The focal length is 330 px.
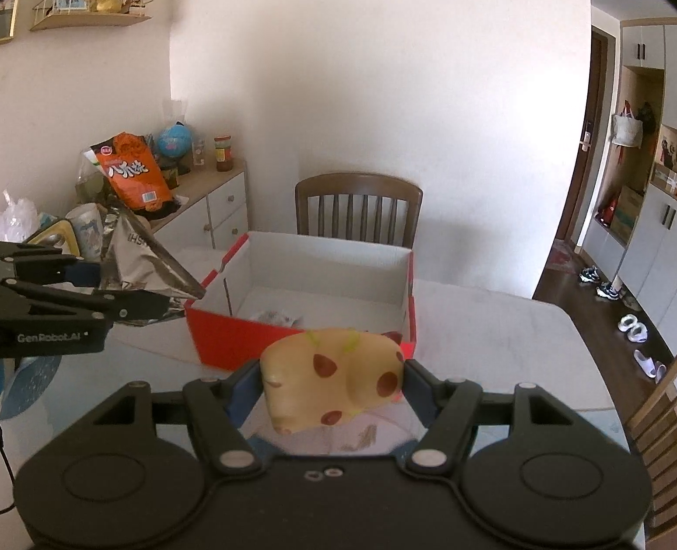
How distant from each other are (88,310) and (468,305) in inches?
22.28

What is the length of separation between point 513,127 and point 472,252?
20.96 inches

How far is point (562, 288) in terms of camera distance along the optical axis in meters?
2.017

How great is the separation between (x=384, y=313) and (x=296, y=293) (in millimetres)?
157

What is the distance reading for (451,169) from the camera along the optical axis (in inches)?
42.87

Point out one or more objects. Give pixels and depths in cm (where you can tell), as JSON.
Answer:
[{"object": "red box", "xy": [237, 340], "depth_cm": 37.0}, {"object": "side cabinet", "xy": [211, 200], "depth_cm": 99.1}, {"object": "wooden chair", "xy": [359, 209], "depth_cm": 119.3}, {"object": "orange snack bag", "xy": [134, 176], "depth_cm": 67.3}, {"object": "white table", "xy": [495, 340], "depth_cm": 48.2}, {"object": "small wrapper", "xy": [276, 317]}]

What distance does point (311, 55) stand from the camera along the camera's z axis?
3.111ft

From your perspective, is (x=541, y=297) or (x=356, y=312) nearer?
(x=356, y=312)

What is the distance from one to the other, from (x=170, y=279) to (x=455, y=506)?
19.0 centimetres

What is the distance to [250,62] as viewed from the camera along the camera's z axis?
98.2 cm

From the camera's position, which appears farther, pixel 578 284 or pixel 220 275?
pixel 578 284

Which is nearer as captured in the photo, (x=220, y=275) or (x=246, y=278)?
(x=220, y=275)

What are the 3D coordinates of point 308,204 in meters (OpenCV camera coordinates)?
(-0.106, -0.254, 1.162)

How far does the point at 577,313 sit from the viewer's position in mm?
1780

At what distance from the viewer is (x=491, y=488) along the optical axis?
1.71 inches

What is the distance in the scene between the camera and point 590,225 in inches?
88.88

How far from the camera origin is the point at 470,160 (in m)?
1.055

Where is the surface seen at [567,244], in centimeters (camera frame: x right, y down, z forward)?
(217.1, -31.7, 253.9)
